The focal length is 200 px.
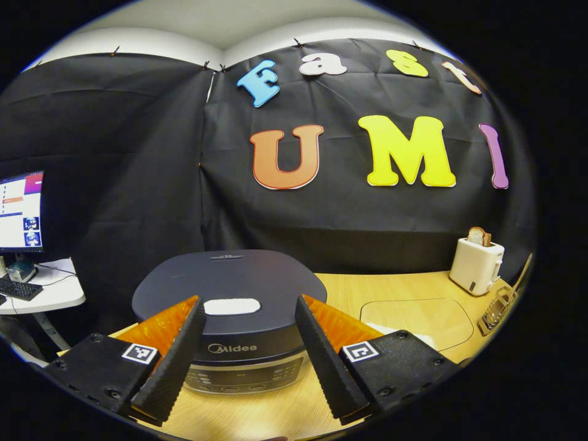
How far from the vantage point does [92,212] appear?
1.521 ft

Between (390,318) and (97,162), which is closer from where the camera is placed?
(390,318)

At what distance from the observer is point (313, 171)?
691 mm

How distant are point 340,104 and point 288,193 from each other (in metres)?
0.469

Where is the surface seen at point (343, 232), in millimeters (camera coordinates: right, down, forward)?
(172, 46, 657)

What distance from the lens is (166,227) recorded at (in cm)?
73.0

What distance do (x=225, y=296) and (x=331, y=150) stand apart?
0.662m

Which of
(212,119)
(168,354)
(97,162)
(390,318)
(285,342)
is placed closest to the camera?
(168,354)

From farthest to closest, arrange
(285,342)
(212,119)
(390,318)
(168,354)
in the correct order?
(212,119) > (390,318) > (285,342) > (168,354)

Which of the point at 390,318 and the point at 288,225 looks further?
the point at 288,225

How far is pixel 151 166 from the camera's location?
656mm

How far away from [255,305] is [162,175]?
0.842 meters

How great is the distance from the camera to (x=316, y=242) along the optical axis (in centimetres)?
69.4

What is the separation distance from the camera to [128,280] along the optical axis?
0.590 metres

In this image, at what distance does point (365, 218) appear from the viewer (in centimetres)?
63.2

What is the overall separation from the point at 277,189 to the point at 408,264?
597mm

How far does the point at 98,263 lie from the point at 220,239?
598 mm

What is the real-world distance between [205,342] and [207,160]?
90.4cm

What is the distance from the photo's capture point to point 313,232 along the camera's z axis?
0.688 meters

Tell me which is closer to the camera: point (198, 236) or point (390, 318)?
point (390, 318)

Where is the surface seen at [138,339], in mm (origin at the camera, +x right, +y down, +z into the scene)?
(-76, 73, 58)

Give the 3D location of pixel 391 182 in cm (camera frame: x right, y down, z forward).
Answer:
(33.7, -14.1, 59.0)

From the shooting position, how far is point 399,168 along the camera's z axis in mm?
571
